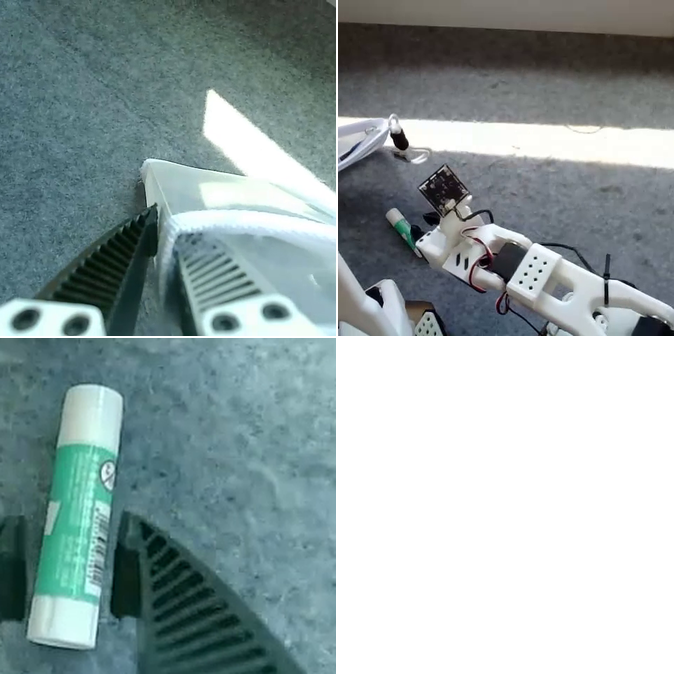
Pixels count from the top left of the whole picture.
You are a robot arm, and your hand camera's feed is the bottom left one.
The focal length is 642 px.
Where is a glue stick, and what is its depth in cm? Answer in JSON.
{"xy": [79, 511], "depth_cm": 19.3}
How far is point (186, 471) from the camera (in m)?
0.210
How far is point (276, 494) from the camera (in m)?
0.201
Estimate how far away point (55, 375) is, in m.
0.238
